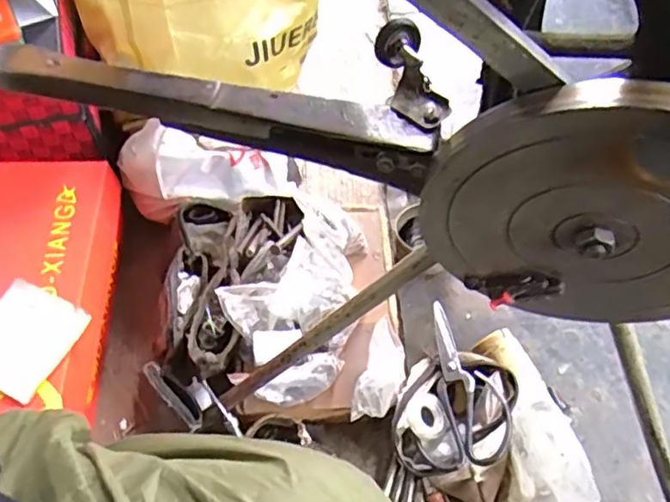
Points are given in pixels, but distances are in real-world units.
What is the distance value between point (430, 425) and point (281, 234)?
259 millimetres

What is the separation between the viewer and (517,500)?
0.64 meters

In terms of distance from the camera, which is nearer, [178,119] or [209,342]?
[178,119]

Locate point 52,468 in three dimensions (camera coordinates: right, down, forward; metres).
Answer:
(-0.129, 0.099, 0.281)

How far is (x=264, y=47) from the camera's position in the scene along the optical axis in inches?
28.61

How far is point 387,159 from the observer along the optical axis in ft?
1.08

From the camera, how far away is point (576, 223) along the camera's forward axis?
298 millimetres

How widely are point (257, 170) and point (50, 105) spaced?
0.24 meters

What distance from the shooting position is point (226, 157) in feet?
2.36

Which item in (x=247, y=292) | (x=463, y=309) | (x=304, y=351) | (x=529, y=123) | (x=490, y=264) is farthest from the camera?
(x=463, y=309)

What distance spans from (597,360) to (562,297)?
428 mm

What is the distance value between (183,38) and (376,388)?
0.45 meters

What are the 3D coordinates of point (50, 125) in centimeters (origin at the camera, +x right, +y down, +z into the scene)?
(-32.7, -14.4, 70.5)

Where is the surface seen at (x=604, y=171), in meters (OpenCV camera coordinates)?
(0.116, -0.034, 0.264)

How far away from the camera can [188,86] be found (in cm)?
34.3

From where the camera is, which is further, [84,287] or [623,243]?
[84,287]

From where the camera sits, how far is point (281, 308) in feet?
2.05

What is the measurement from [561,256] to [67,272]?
1.695 feet

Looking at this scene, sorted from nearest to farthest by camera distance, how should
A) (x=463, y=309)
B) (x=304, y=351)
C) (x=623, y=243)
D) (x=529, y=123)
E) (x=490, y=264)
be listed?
(x=529, y=123), (x=623, y=243), (x=490, y=264), (x=304, y=351), (x=463, y=309)

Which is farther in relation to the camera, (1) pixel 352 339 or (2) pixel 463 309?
(2) pixel 463 309

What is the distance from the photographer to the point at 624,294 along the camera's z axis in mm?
336

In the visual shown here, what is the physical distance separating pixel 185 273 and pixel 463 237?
0.41m

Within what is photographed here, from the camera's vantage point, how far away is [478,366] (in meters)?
0.64
